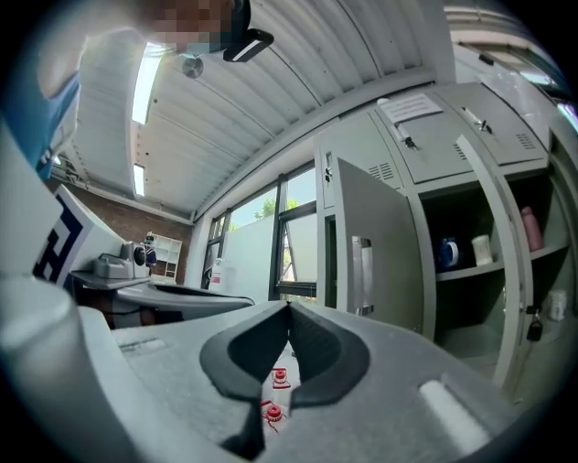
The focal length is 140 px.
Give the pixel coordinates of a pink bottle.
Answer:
(529,226)

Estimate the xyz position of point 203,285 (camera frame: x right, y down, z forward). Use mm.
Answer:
(-2203, 1405, 3101)

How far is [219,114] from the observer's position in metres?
1.34

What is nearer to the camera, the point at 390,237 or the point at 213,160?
the point at 390,237

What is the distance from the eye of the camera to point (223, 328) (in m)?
0.06

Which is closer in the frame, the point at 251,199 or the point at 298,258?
the point at 298,258

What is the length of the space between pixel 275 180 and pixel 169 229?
387.4cm

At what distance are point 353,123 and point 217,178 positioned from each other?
9.222 ft

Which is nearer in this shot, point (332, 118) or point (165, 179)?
point (332, 118)

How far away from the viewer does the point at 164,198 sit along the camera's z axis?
3125mm

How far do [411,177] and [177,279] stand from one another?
201.32 inches

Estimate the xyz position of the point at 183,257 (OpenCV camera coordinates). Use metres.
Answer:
(-3.318, 0.823, 3.693)

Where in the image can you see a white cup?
(482, 249)

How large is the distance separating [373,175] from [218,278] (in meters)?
1.44

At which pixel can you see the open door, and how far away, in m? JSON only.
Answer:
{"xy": [376, 258], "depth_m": 0.187}

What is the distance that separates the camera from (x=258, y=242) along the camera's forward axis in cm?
207.3

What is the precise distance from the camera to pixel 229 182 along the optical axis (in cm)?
241.5

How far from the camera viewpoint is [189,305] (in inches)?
2.92

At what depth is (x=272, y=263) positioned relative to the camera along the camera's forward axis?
5.170ft

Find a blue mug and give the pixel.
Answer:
(447, 254)

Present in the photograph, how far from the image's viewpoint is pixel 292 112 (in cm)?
138.1
